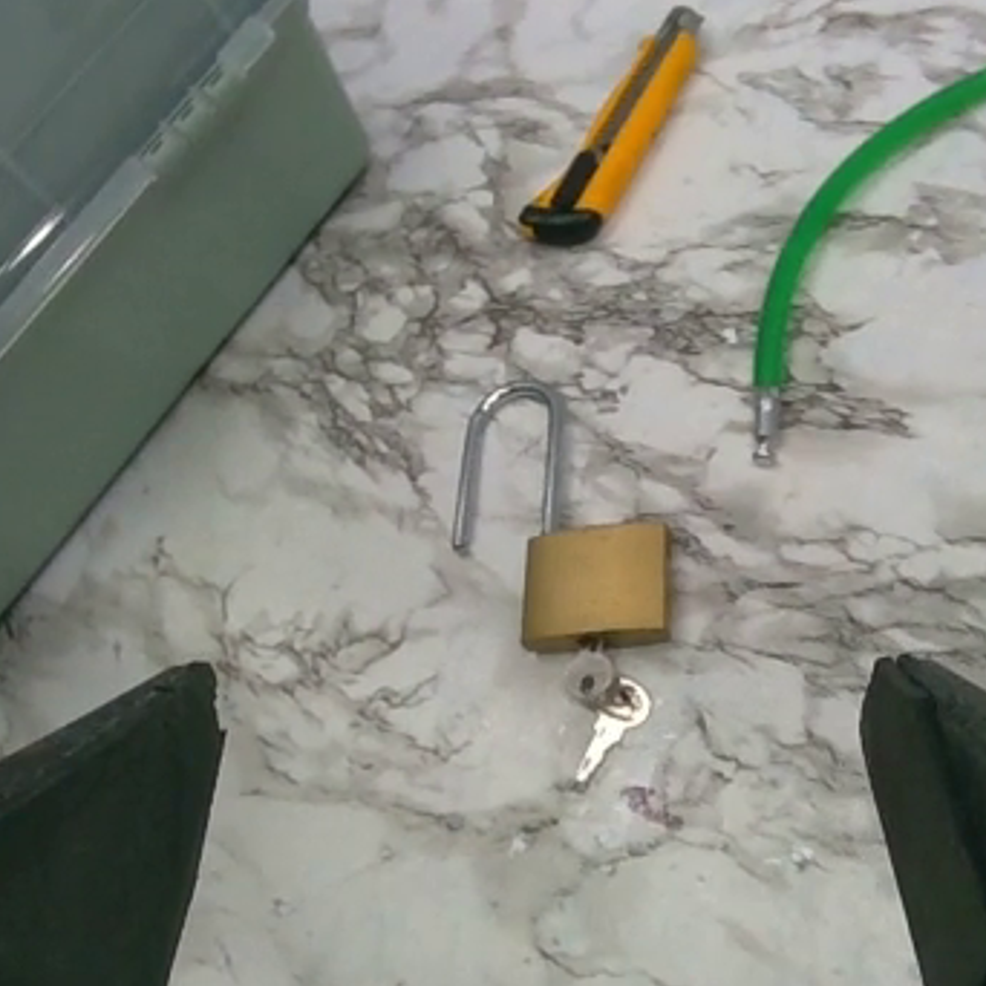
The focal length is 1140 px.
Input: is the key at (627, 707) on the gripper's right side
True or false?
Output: True
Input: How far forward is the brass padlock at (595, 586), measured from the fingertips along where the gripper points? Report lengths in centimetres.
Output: 18.0 cm
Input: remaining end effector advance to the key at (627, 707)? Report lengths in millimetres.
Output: 142 mm
